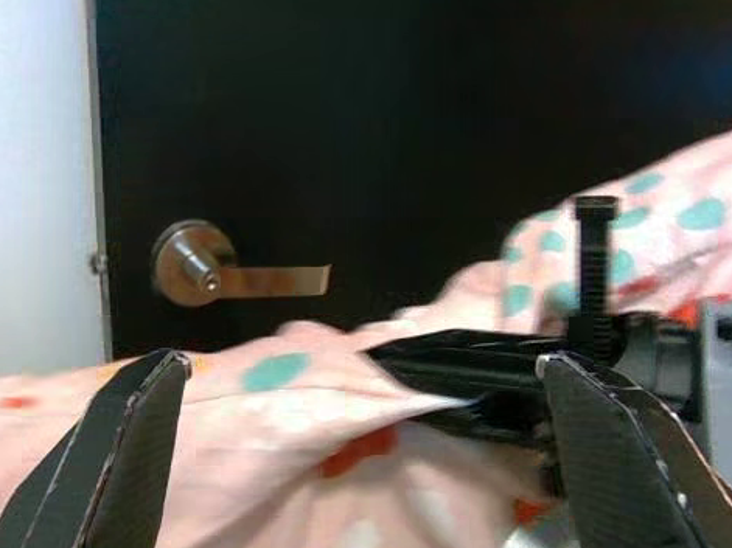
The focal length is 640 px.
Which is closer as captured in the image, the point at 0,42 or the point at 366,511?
the point at 366,511

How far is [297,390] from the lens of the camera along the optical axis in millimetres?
229

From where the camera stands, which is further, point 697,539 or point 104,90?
point 104,90

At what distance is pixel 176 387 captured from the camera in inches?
4.06

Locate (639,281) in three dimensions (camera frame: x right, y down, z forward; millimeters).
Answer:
(106, 3, 258)

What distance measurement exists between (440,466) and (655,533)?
160 mm

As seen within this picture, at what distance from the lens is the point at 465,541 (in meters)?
0.23

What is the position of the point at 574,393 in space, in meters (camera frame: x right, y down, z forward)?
(0.033, 0.019, 0.103)

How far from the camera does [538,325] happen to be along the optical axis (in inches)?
10.06

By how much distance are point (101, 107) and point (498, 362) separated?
336 millimetres

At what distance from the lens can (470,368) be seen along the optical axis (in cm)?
21.9

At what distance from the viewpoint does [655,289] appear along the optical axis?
0.848ft

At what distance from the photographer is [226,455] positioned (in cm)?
21.1

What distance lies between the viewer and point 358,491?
23.0cm

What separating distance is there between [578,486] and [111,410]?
0.228 feet

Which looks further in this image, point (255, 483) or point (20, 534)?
point (255, 483)

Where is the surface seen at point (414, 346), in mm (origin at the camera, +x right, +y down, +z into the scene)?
(17, 27, 235)

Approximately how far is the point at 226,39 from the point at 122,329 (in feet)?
0.75

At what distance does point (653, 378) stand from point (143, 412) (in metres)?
0.15

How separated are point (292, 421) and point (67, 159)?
0.32 m

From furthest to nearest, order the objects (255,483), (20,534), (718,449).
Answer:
1. (255,483)
2. (718,449)
3. (20,534)

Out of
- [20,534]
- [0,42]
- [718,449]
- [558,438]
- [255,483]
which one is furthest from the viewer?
[0,42]

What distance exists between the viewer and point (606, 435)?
90mm
